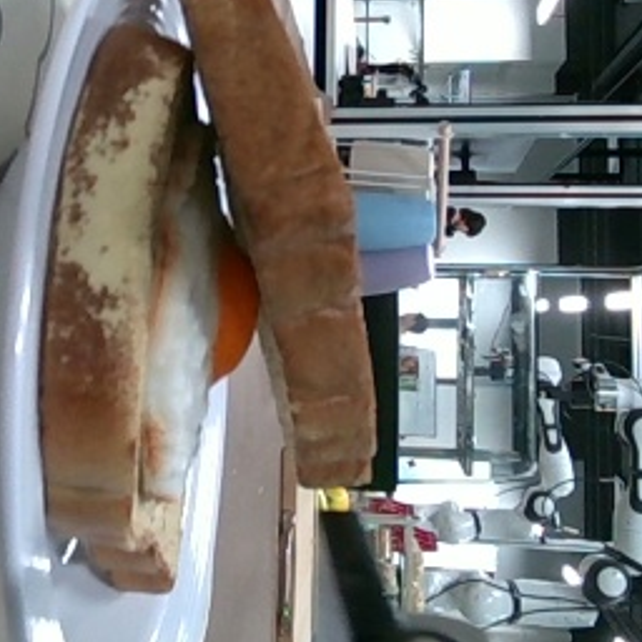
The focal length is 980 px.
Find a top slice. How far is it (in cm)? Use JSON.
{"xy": [264, 231], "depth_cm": 17.7}
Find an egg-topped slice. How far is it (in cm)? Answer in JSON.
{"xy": [116, 282], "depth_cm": 17.5}
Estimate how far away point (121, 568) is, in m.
0.248
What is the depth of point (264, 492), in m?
0.812
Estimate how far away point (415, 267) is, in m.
1.265
